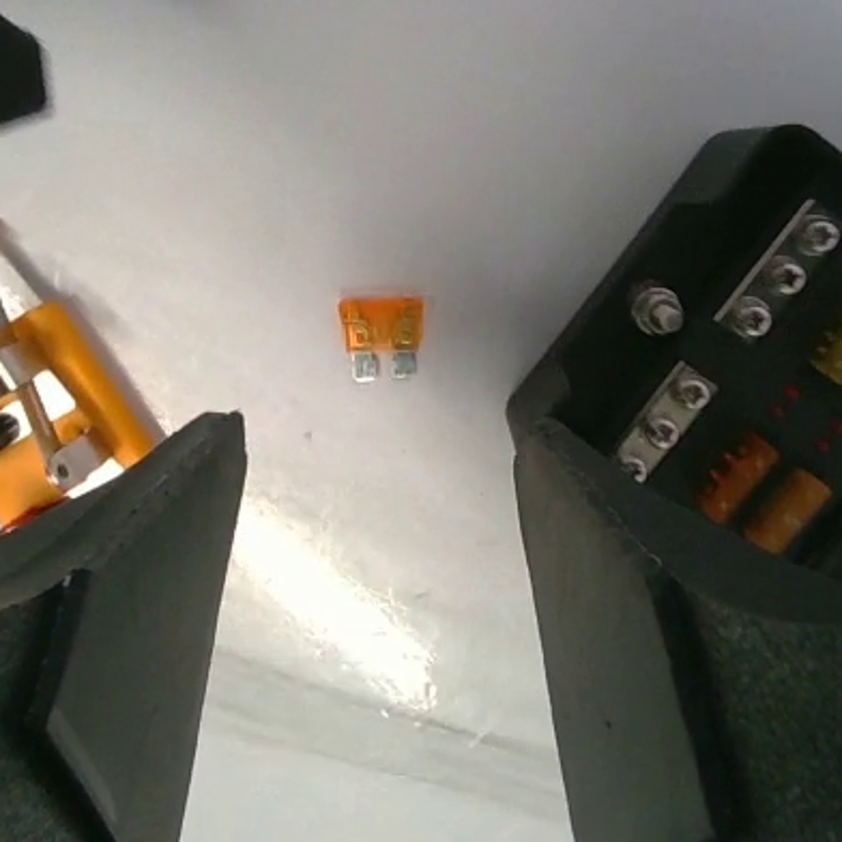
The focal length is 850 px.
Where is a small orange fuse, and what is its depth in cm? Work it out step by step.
Pixel: (376, 325)
Endpoints: (345, 339), (422, 336)
Size in the image = √((422 - 345)² + (339 - 336)²) = 77 px
Actual size ≈ 1.8 cm
Depth = focal length · actual size / size in the image = 850 · 1.8 / 77 = 19.9 cm
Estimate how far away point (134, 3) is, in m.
0.184
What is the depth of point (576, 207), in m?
0.190
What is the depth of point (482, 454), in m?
0.203
